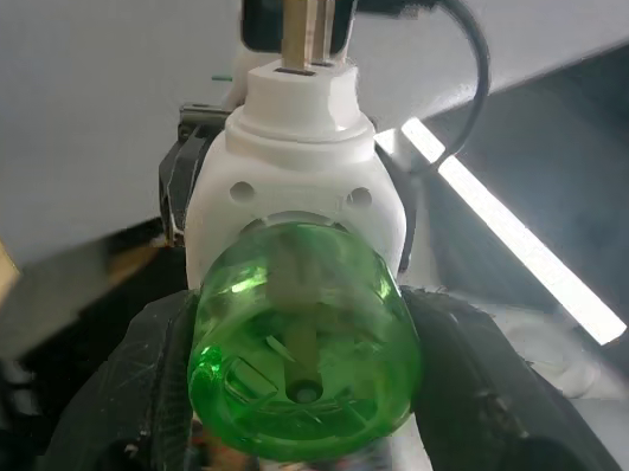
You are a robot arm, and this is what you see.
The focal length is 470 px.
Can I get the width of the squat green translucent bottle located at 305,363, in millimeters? 37
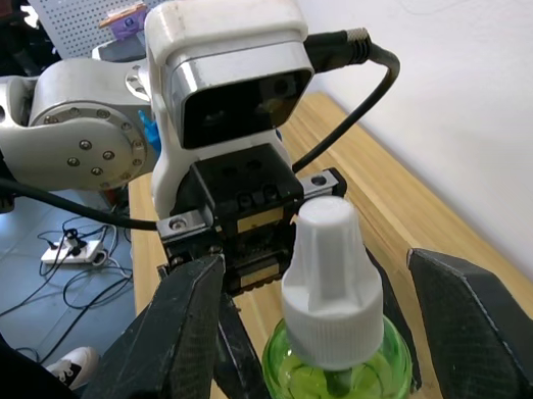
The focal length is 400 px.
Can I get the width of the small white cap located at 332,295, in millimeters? 25
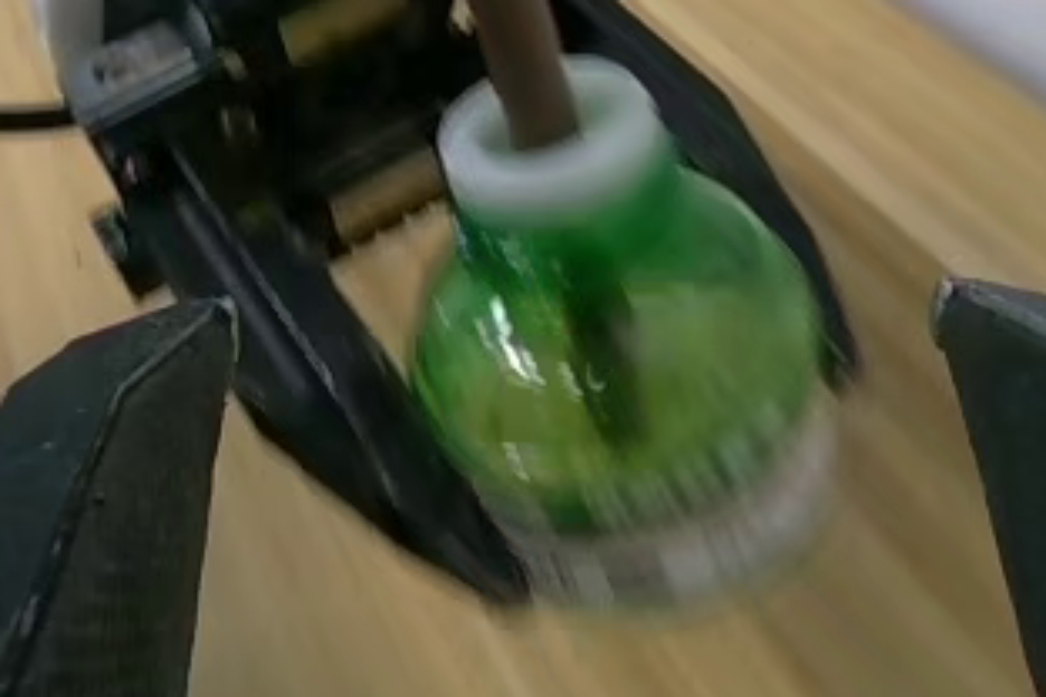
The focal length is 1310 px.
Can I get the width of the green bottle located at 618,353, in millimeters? 43
